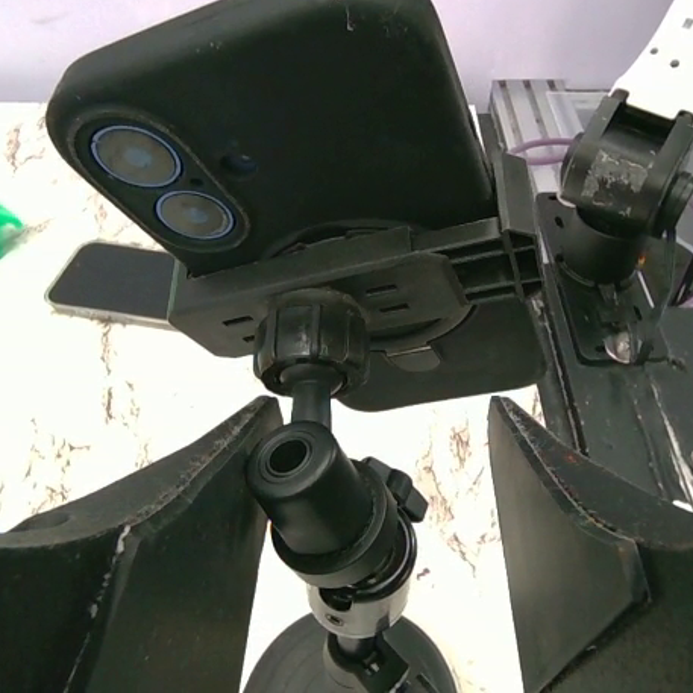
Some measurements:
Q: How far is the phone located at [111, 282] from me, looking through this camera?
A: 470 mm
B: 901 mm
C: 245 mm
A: A: 470 mm
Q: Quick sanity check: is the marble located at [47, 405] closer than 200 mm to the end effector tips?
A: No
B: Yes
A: A: No
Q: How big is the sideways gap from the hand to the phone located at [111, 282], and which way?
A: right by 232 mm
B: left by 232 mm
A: B: left by 232 mm
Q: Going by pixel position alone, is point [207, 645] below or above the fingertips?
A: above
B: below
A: B: below
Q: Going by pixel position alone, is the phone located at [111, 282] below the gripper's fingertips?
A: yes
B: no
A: B: no
